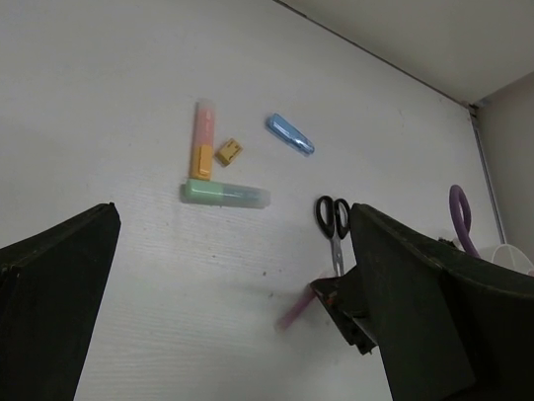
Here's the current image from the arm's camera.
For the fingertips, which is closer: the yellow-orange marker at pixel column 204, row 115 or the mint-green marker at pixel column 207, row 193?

the mint-green marker

